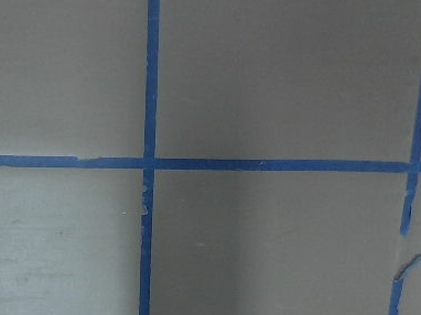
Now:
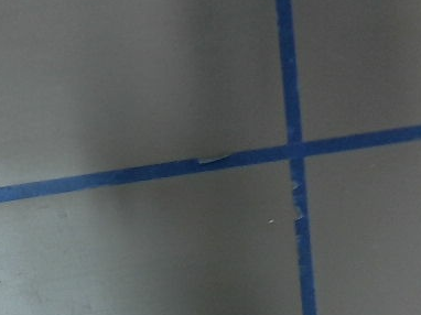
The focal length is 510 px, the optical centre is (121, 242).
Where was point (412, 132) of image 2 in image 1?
[234, 165]
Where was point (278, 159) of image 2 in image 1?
[135, 167]
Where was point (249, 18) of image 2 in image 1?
[125, 63]
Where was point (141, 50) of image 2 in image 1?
[45, 72]
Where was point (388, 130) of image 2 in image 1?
[216, 161]
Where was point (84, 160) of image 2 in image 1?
out of view
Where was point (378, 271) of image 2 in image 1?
[199, 263]
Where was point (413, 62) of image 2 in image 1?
[240, 115]
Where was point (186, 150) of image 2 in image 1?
[69, 150]
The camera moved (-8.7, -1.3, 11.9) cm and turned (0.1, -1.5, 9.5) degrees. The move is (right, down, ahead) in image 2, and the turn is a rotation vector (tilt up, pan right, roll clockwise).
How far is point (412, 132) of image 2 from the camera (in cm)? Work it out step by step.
Match in image 1: (234, 165)
Lens distortion: small
Without the rotation = (234, 165) rotated by (-0.1, 1.5, -9.5) degrees = (234, 147)
Parallax in x = 234 - 412 = -178 px
Pixels from centre = 234 - 121 = 113 px
Depth = (focal length × move right - pixels from centre × move ahead) / parallax = (510 × (-8.7) - 113 × 11.9) / (-178) = (-4437 - 1344.7) / (-178) = -5781.7 / (-178) = 32.5 cm
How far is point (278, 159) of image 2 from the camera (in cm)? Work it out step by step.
Match in image 1: (135, 167)
Lens distortion: small
Without the rotation = (135, 167) rotated by (-0.1, 1.5, -9.5) degrees = (136, 165)
Parallax in x = 136 - 278 = -142 px
Pixels from centre = 136 - 121 = 15 px
Depth = (focal length × move right - pixels from centre × move ahead) / parallax = (510 × (-8.7) - 15 × 11.9) / (-142) = (-4437 - 178.5) / (-142) = -4615.5 / (-142) = 32.5 cm
